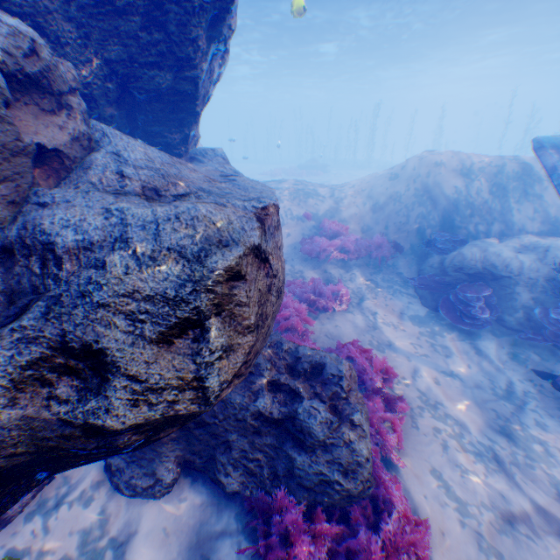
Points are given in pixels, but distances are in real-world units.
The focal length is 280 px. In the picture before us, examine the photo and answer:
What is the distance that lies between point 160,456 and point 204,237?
2863 mm

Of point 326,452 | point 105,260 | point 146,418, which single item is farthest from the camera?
point 326,452

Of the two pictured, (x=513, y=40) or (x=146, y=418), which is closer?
(x=146, y=418)

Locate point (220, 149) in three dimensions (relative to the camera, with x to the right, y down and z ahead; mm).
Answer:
(-1463, -3194, 6836)

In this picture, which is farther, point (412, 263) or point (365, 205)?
point (365, 205)

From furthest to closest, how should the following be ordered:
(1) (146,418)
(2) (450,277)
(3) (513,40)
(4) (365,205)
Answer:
1. (3) (513,40)
2. (4) (365,205)
3. (2) (450,277)
4. (1) (146,418)

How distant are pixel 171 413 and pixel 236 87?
210 feet

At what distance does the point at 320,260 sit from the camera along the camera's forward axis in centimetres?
930

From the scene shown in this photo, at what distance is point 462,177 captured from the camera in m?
10.4

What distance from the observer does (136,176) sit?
3541 mm

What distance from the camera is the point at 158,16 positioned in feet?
13.9

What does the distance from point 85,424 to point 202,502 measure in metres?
2.29

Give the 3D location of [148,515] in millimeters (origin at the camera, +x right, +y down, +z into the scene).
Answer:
(-1520, 2722, 3232)

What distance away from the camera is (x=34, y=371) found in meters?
1.89

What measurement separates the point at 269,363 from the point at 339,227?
305 inches

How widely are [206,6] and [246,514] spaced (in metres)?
7.11

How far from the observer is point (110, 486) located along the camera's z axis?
343 cm

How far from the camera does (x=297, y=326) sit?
608 cm

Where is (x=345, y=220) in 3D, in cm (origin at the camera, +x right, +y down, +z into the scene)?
(260, -236, 1117)

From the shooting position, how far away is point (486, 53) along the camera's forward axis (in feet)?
110

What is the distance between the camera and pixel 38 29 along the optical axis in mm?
3766

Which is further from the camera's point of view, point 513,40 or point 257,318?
point 513,40

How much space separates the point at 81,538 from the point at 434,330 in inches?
302
